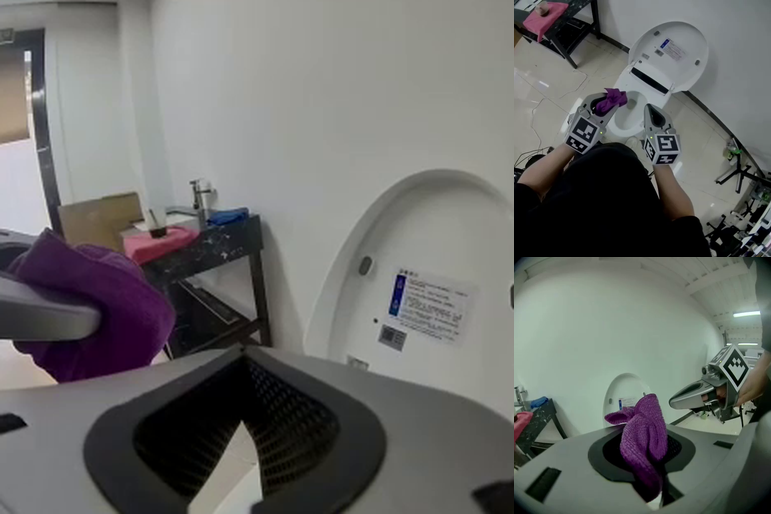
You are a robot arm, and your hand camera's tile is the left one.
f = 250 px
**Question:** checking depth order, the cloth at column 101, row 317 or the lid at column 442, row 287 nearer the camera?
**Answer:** the cloth

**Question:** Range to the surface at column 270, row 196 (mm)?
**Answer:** 949 mm

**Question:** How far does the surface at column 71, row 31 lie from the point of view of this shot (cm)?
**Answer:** 122.6 cm

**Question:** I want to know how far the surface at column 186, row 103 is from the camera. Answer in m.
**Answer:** 1.232 m

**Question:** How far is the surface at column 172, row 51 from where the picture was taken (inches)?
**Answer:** 46.9 in

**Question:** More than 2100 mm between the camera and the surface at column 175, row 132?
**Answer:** no

